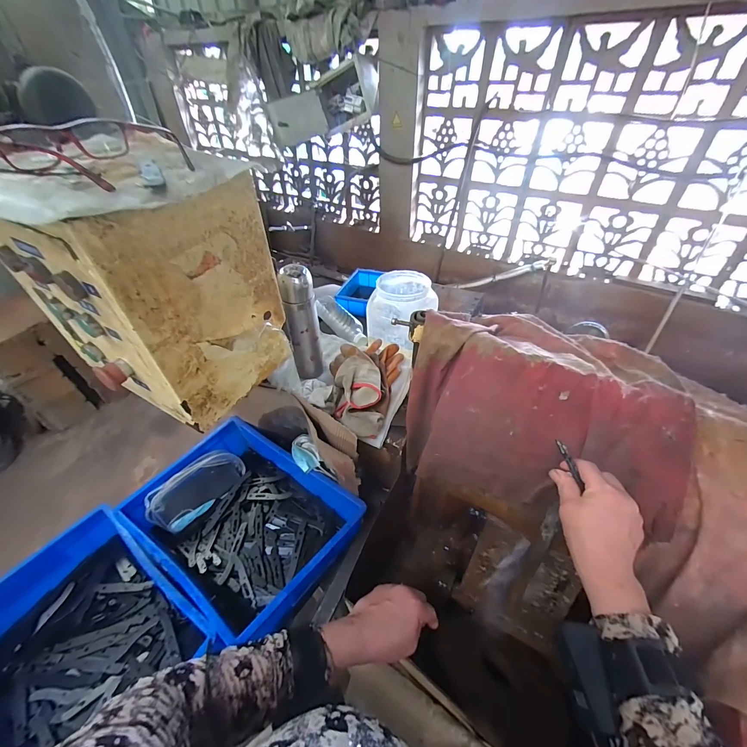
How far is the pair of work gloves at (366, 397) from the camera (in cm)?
65.0
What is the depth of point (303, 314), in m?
0.636
